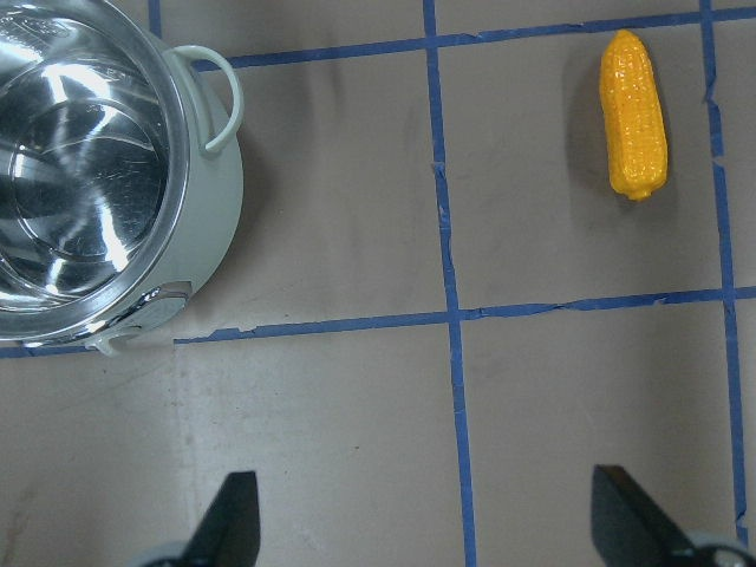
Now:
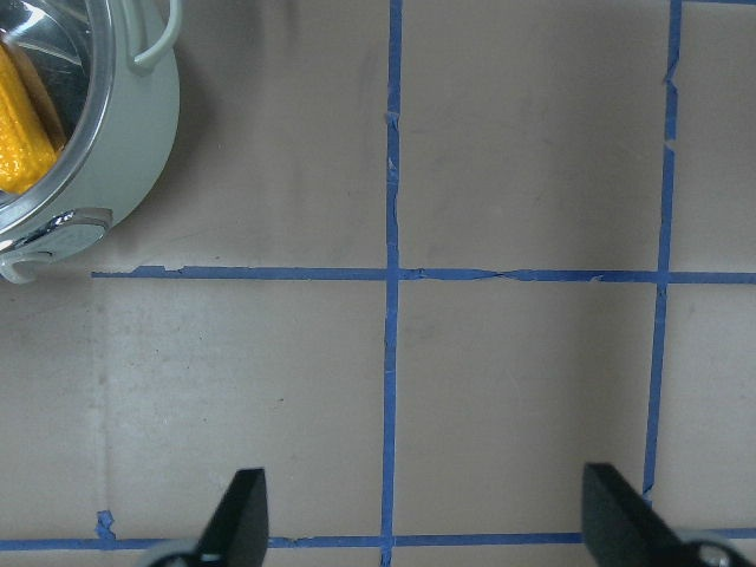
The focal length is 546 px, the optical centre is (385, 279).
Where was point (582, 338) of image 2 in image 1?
[652, 363]
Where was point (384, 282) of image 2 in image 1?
[446, 325]
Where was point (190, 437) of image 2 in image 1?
[274, 490]
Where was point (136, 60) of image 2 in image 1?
[207, 148]
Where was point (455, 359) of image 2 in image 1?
[524, 395]
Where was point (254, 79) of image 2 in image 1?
[307, 147]
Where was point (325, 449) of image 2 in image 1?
[404, 494]
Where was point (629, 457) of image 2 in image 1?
[716, 483]
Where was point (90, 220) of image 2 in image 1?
[173, 293]
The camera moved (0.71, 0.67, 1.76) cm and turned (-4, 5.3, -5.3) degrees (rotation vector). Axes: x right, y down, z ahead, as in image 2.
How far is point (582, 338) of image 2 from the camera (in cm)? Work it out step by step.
Match in image 1: (652, 363)
Lens distortion: small
With the camera's turn undone = (652, 363) rotated by (4, -5.3, 5.3) degrees = (583, 343)
Parallax in y = 343 - 338 = 5 px, too small to triangulate
Depth ≈ 47.9 cm
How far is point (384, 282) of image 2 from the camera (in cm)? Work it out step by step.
Match in image 1: (446, 325)
Lens distortion: small
With the camera's turn undone = (446, 325) rotated by (4, -5.3, 5.3) degrees = (392, 290)
Parallax in x = 392 - 384 = 8 px, too small to triangulate
Depth ≈ 46.5 cm
